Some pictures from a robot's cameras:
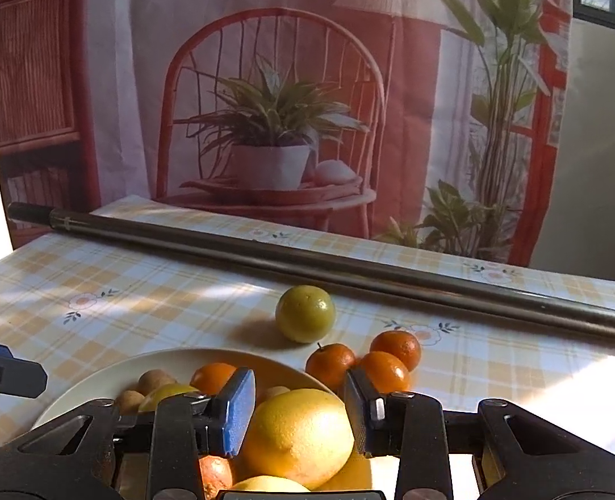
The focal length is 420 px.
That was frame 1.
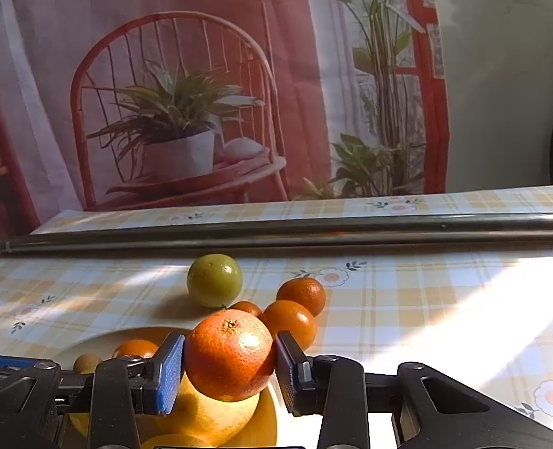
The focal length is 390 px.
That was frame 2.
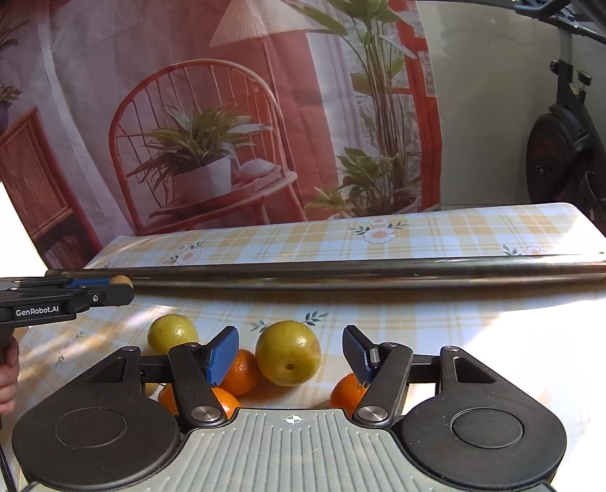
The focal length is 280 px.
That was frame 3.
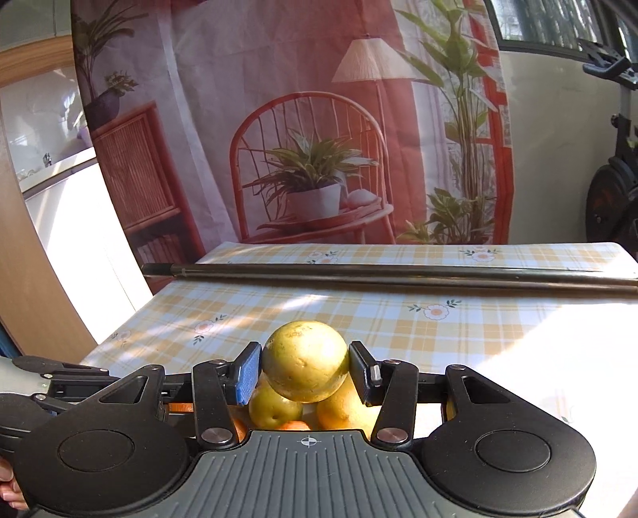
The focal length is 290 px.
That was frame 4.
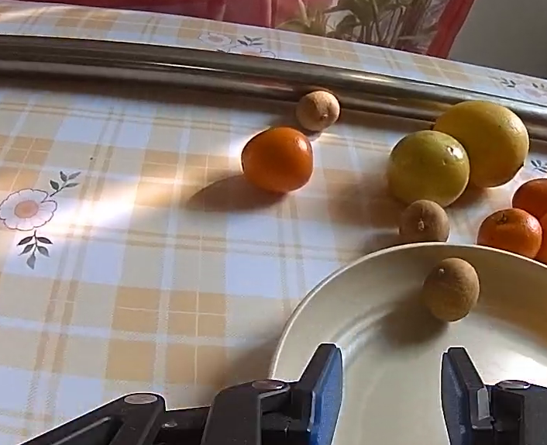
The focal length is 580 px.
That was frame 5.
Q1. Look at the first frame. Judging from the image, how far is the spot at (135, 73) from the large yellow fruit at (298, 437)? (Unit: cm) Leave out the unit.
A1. 66.0

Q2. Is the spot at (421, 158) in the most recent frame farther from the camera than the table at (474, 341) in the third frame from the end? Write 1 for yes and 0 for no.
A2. 1

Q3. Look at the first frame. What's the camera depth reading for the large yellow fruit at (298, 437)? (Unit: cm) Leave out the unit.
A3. 18.5

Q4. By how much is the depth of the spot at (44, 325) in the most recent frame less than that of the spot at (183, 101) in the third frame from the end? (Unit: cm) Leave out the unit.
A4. 28.1

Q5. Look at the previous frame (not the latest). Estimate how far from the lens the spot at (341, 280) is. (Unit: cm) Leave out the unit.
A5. 42.8

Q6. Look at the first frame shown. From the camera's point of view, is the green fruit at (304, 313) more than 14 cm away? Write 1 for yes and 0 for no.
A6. 1

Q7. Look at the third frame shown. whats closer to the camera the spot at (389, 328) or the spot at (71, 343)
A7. spot at (389, 328)

